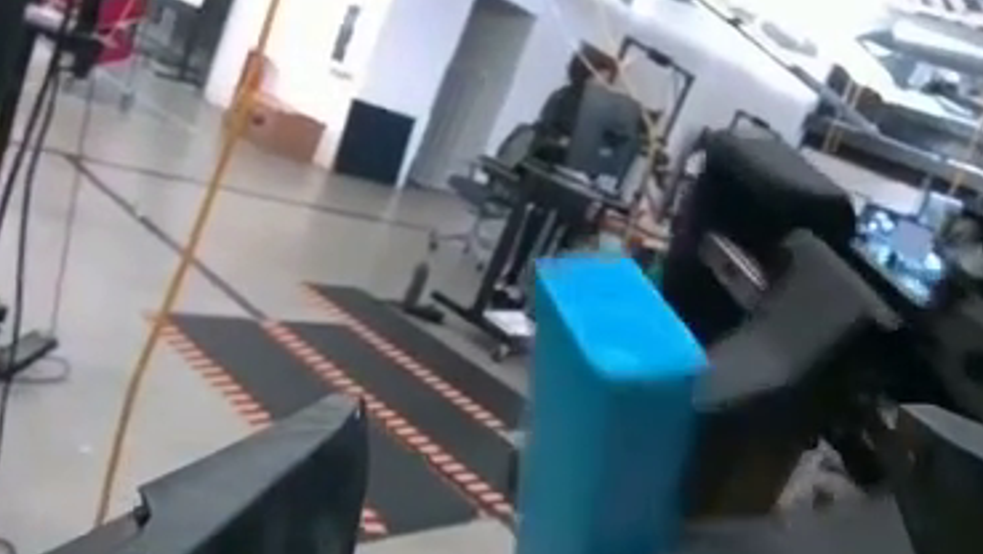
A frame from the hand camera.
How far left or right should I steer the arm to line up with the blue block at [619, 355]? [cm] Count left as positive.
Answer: +0.4
